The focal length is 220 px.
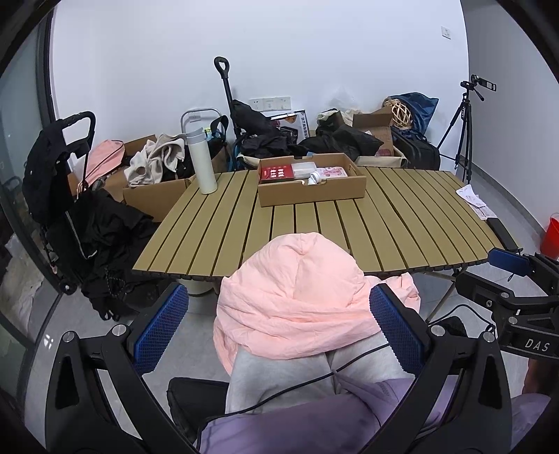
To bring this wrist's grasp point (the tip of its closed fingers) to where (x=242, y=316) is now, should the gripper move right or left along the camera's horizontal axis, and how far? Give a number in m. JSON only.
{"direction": "left", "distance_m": 0.054}

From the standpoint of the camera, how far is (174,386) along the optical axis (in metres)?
0.229

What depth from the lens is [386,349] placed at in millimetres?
242

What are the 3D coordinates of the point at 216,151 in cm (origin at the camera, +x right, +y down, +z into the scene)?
(-30.5, -35.5, 100.4)

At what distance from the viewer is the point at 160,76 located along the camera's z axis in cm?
100.2

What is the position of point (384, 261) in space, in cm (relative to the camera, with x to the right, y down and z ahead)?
(22.1, 8.1, 40.2)

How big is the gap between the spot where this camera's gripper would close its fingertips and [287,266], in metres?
0.201

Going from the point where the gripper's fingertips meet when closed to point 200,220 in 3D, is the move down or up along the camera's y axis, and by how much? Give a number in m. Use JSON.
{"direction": "up", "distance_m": 0.040}

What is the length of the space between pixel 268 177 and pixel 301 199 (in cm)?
14.6

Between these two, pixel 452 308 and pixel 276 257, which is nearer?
pixel 276 257

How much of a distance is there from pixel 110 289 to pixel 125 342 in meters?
0.827

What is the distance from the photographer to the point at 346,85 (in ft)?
3.347

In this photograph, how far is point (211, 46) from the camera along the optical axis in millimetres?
916

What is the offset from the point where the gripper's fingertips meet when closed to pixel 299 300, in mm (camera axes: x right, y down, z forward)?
(32, 75, 157)

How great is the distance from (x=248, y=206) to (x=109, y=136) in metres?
1.522

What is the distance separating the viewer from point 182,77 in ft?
3.360

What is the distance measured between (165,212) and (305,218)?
67.9 cm

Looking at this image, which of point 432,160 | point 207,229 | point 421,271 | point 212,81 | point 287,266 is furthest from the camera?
point 212,81

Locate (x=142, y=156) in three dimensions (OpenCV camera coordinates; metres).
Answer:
(-0.653, -0.314, 0.857)

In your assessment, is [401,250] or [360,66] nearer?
[401,250]

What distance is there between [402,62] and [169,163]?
141.1 cm

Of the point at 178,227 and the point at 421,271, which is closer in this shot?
the point at 421,271

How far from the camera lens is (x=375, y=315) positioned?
97 mm

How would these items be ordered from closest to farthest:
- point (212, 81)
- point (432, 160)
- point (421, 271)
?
point (421, 271)
point (432, 160)
point (212, 81)

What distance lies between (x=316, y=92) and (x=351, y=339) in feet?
4.045

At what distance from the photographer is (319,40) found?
87.2 cm

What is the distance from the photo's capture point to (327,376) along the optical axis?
0.237 metres
